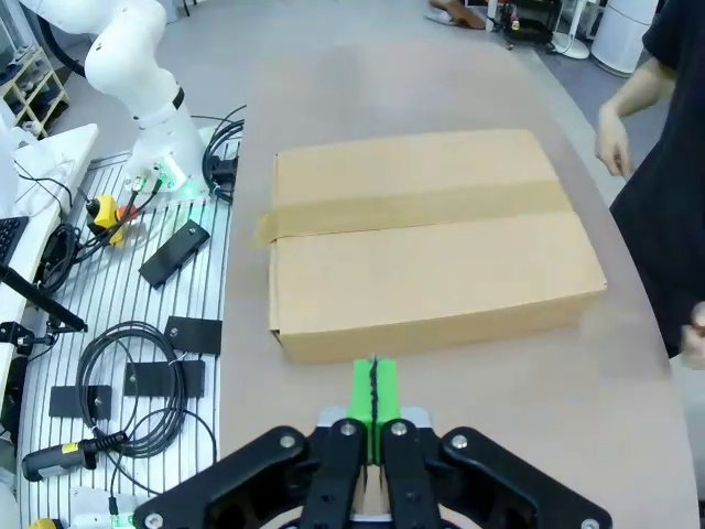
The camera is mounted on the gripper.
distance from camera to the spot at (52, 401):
559 millimetres.
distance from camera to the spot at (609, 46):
2103 millimetres.
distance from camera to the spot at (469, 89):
700 millimetres.
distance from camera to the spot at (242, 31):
2606 millimetres.
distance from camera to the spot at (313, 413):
424 millimetres.
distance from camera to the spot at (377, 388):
132 millimetres.
